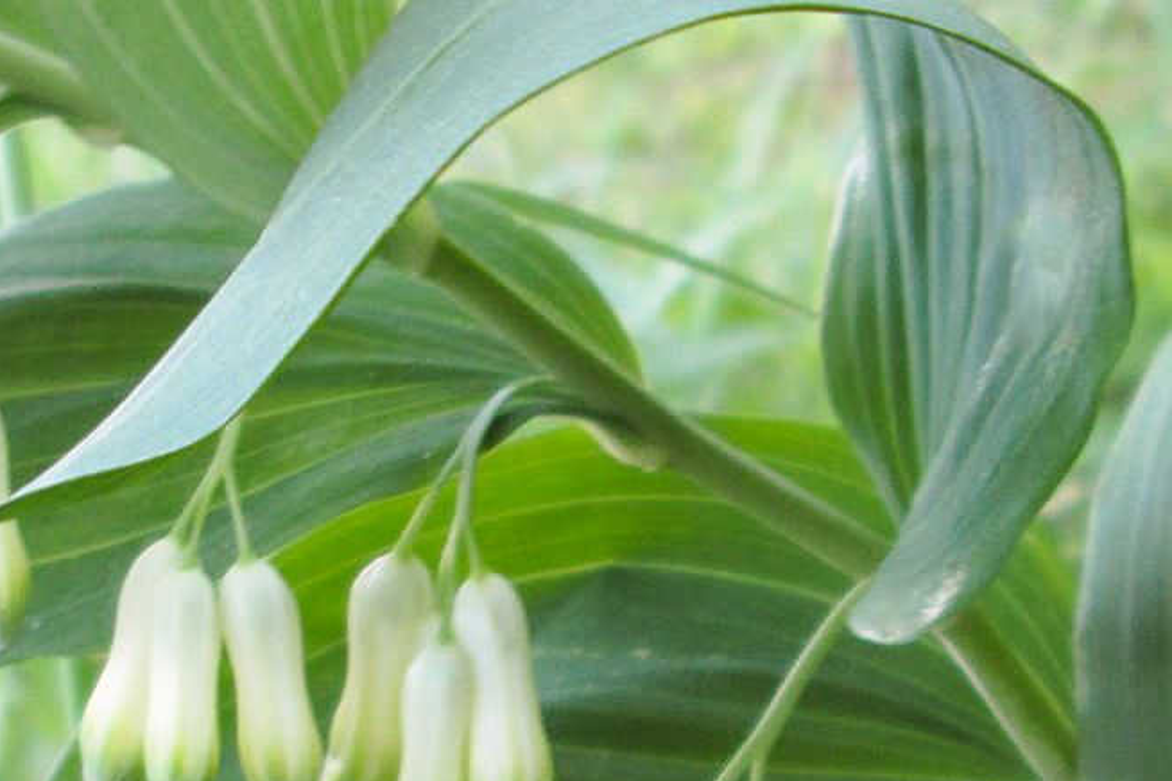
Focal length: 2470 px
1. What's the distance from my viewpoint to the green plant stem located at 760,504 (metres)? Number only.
0.173
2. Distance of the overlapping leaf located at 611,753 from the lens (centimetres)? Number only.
19.5
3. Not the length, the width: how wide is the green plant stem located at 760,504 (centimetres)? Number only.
0.3
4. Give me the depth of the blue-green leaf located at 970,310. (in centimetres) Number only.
17.0
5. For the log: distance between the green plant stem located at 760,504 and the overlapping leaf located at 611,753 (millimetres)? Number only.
30
